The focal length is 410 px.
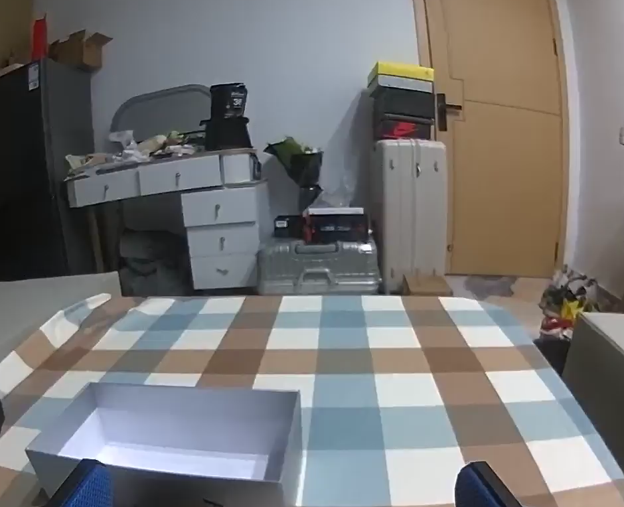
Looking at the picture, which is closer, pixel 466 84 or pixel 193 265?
pixel 193 265

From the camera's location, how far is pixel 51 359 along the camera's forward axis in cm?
47.6

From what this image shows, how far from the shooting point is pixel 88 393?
0.944 feet

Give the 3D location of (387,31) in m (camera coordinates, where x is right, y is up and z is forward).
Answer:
(0.418, 1.245, 1.998)

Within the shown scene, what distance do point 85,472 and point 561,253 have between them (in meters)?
2.649

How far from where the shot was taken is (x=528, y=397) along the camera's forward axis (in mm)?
358

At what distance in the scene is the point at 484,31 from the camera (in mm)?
1965

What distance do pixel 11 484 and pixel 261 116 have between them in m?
2.116

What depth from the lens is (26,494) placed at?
229 mm

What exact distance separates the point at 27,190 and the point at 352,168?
5.669 feet

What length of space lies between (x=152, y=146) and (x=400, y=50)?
1384mm

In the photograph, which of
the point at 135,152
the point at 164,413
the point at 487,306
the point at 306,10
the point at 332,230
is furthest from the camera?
the point at 306,10

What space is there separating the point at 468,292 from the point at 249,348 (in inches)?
68.83

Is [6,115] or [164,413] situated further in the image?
[6,115]

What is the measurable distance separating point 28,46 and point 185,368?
8.611 feet

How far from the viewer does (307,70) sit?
2069 mm

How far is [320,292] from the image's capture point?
1.588m

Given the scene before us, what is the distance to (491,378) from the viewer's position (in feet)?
1.306

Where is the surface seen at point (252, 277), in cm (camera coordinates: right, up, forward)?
(-27.1, -10.6, 186.3)

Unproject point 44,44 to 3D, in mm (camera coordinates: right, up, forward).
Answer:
(-1520, 1375, 1847)

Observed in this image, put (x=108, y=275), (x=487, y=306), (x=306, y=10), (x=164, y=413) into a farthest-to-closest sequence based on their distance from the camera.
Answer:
(x=306, y=10)
(x=108, y=275)
(x=487, y=306)
(x=164, y=413)

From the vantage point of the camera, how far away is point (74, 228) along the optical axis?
6.244ft

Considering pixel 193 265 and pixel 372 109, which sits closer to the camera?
pixel 193 265
